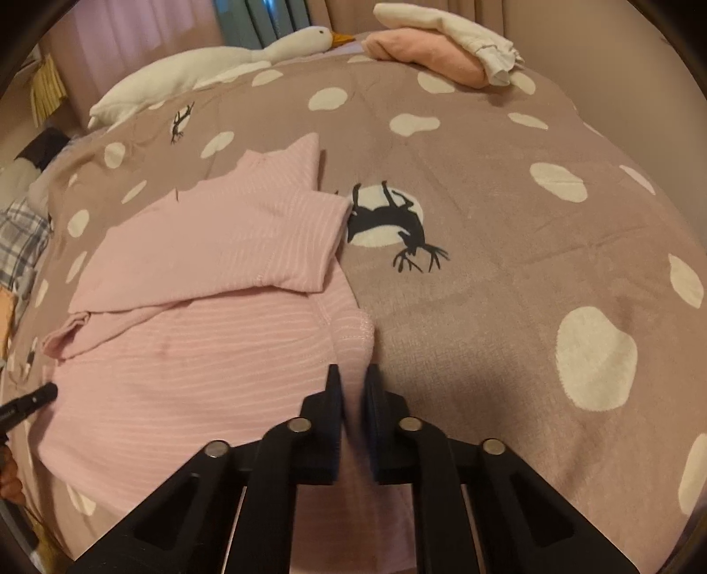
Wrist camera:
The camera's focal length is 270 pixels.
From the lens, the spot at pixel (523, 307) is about 5.5 in away.
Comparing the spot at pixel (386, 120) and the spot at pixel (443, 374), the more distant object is the spot at pixel (386, 120).
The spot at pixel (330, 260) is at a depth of 6.7 in.
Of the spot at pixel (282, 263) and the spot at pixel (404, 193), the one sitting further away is the spot at pixel (404, 193).
